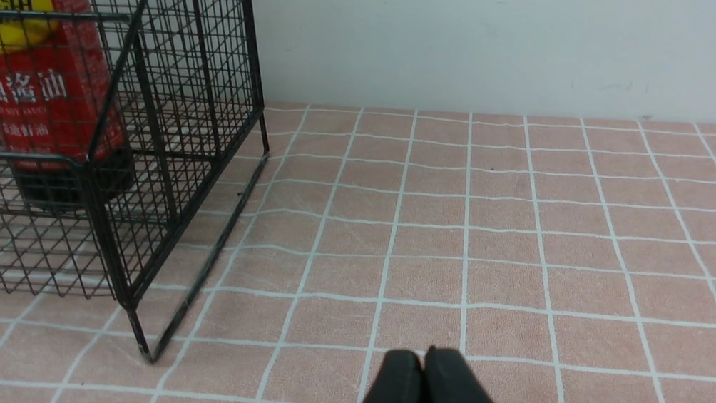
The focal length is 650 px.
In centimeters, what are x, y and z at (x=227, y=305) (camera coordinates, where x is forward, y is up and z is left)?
(40.4, -6.5, 8.1)

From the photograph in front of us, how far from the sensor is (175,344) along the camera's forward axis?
1.235 ft

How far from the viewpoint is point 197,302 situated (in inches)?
16.06

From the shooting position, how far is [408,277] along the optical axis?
0.428m

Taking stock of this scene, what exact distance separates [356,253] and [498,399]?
0.153 m

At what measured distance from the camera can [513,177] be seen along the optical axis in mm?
536

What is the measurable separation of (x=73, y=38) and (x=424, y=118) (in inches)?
13.00

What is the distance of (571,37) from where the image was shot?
0.601 metres

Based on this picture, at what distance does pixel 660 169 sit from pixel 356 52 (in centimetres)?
30.3

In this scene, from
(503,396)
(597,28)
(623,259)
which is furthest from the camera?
(597,28)

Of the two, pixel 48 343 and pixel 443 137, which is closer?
pixel 48 343

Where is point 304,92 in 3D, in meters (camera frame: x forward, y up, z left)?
(0.675, 0.112, 0.055)

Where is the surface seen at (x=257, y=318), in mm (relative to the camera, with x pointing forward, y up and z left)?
(394, -71, 61)

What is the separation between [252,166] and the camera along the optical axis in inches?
21.71

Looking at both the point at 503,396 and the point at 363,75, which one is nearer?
the point at 503,396

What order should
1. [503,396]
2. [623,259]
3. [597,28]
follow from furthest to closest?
[597,28]
[623,259]
[503,396]

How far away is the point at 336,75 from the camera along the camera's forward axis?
660mm

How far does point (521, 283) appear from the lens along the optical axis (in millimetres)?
421

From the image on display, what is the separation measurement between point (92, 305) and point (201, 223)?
103 mm

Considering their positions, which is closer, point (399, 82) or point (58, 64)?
point (58, 64)

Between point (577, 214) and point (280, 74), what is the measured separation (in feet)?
1.102

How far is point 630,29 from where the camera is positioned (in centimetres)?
58.9

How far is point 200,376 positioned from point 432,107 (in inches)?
15.73
